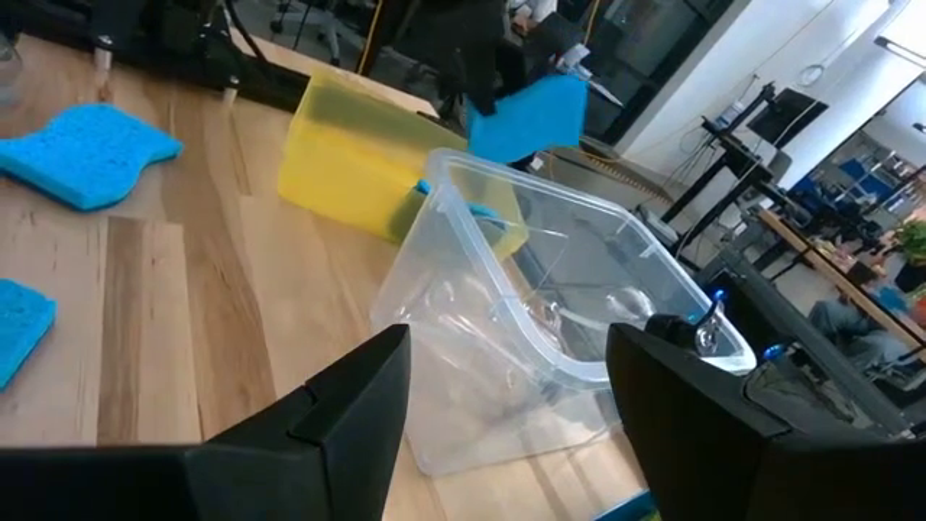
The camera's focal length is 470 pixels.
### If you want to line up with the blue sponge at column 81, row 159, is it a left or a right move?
left

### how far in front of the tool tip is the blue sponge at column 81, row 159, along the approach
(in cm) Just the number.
22.3

